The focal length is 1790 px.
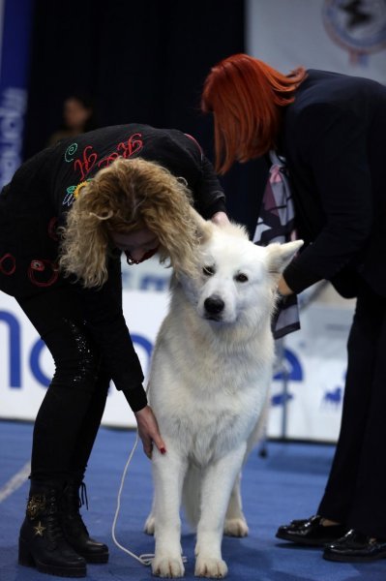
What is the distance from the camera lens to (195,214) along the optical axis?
227 inches

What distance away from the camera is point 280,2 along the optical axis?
14.6 m

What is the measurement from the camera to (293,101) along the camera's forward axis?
239 inches

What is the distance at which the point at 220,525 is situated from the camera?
578cm

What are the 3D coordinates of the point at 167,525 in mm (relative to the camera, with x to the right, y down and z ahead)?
(-79, 734, 5613)

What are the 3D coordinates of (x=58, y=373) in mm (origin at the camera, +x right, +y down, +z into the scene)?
(-420, 258, 5602)

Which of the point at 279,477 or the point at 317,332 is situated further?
the point at 317,332

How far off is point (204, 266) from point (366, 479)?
1.07 m

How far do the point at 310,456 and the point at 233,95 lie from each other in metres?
5.24

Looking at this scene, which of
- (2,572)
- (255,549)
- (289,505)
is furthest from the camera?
(289,505)

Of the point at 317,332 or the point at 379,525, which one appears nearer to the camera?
the point at 379,525

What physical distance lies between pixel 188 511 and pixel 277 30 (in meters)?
8.69

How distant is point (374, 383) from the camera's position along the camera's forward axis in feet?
21.4

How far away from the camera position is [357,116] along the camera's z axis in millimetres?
5891

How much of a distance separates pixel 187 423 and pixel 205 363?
0.78 ft

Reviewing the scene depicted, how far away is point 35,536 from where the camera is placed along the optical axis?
5477 millimetres

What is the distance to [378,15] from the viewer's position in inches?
585

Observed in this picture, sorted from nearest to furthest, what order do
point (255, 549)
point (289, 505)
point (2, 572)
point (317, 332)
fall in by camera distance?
point (2, 572) → point (255, 549) → point (289, 505) → point (317, 332)

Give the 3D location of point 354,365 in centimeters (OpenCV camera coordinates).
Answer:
(60, 28, 671)

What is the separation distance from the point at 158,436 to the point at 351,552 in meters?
0.95

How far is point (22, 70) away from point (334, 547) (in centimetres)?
981

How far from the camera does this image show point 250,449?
661 cm

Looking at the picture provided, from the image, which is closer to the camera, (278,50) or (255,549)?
(255,549)
